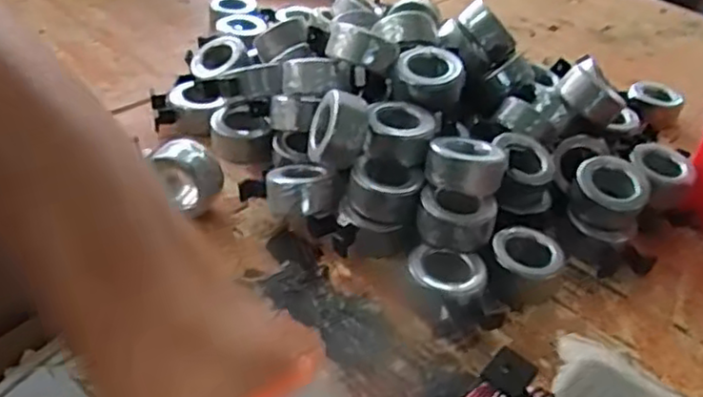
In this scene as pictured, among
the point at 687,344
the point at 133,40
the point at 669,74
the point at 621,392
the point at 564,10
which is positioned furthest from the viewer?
the point at 564,10

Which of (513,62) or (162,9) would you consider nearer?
(513,62)

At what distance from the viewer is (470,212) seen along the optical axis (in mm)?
597

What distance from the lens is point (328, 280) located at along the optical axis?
608 millimetres

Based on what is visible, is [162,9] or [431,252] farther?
[162,9]

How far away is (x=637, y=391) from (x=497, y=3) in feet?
3.39

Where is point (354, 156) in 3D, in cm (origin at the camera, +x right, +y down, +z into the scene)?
(0.3, -4.1, 64.1)

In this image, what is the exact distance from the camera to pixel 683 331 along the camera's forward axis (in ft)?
2.00

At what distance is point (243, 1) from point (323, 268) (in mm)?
588

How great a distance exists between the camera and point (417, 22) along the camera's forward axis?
717 millimetres

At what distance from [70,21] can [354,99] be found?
64.5 cm

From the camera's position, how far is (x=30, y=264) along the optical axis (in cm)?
19.9

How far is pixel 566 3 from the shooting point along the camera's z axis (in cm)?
131.8

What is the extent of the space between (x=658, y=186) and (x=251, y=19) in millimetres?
625

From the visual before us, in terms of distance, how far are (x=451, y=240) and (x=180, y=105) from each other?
0.37 metres

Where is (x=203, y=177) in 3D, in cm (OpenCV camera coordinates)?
(-15.3, -2.1, 68.5)

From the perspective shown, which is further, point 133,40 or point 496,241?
point 133,40

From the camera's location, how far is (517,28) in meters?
1.19

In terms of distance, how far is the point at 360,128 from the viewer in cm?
62.2

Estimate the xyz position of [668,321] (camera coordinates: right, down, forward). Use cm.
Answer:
(29.5, 11.4, 61.8)

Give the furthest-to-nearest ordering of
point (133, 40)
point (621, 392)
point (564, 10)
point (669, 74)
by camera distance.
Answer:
point (564, 10)
point (669, 74)
point (133, 40)
point (621, 392)

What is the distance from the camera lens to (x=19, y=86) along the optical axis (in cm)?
21.4

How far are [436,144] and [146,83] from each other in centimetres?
45.6
